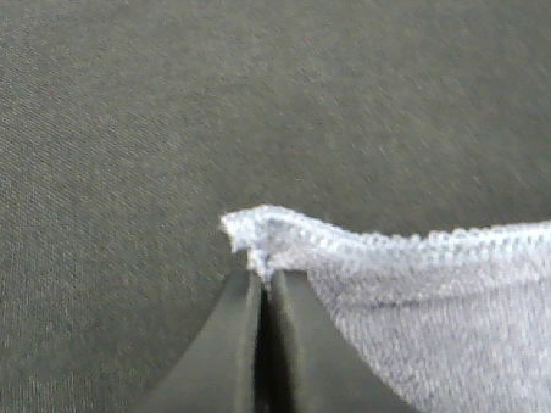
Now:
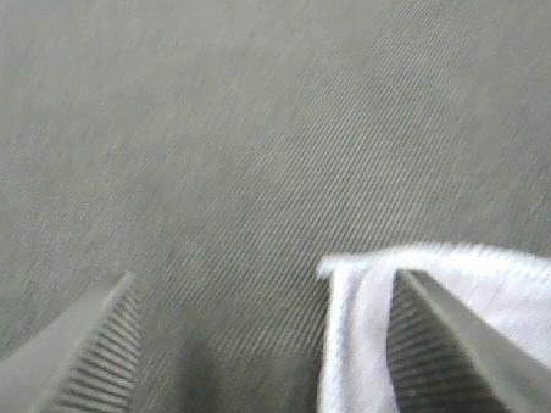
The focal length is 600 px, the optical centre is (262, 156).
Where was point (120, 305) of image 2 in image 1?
on the gripper
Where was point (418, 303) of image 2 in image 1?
on the gripper
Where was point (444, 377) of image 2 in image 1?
on the gripper
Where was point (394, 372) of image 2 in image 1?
on the gripper
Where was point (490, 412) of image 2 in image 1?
on the gripper
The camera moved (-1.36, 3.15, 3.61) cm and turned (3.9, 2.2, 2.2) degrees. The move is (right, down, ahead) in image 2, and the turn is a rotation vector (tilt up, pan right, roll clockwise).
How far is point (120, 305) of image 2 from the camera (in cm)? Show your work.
Same point in image 1: it moves with the camera, so can't triangulate
Depth by eye ≈ 10.3 cm
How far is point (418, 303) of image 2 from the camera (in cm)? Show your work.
Same point in image 1: it moves with the camera, so can't triangulate
Depth by eye ≈ 10.2 cm
